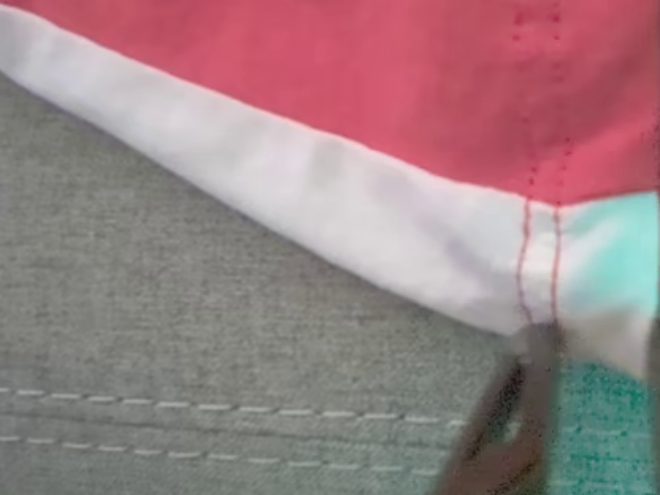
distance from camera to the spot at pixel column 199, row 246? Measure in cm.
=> 14.3 cm
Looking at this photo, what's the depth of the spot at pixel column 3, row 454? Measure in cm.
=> 16.0 cm
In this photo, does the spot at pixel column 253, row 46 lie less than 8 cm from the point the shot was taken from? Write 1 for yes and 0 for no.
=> 0
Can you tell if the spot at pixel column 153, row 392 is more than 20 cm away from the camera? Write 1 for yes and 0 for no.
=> 0
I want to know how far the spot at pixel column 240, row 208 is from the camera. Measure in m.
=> 0.137 m
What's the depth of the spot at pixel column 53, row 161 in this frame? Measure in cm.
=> 15.9 cm
